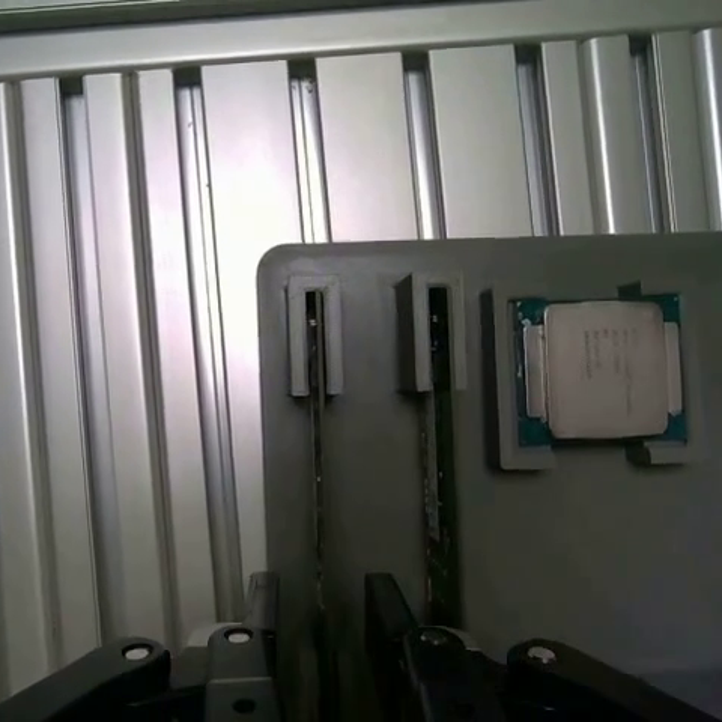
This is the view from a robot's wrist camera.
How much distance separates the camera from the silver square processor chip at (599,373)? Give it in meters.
0.18 m.

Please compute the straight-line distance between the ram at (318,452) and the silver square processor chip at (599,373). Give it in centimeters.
Roughly 9 cm in a straight line.

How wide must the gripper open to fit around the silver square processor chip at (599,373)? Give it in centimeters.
Roughly 4 cm.

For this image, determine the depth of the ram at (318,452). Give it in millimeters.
Somewhere near 187 mm.

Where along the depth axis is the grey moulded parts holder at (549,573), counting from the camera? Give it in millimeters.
I'd say 192 mm.

